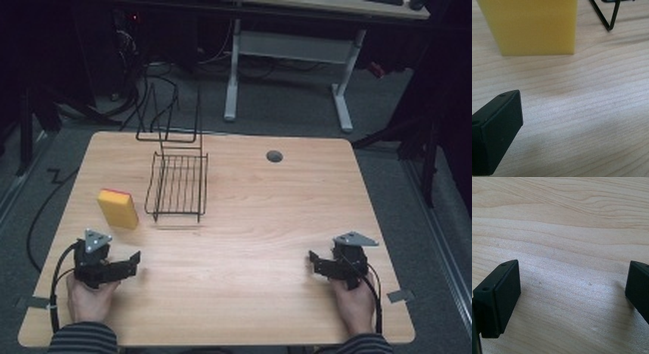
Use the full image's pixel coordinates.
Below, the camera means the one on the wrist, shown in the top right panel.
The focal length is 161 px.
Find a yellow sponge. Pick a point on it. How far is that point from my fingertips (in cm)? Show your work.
Where the fingertips would meet: pixel (589, 99), depth ≈ 11.4 cm
Yellow sponge: pixel (531, 25), depth ≈ 12.4 cm
Ahead = object depth - fingertip depth = 12.4 - 11.4 = 1.0 cm
Right of the fingertips ≈ -4.4 cm
Down from the fingertips ≈ -5.7 cm
Distance = sqrt(ahead^2 + right^2 + down^2) = sqrt(1.0^2 + (-4.4)^2 + (-5.7)^2) = 7.3 cm
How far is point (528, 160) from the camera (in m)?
0.107
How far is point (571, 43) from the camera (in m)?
0.145
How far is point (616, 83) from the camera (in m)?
0.144
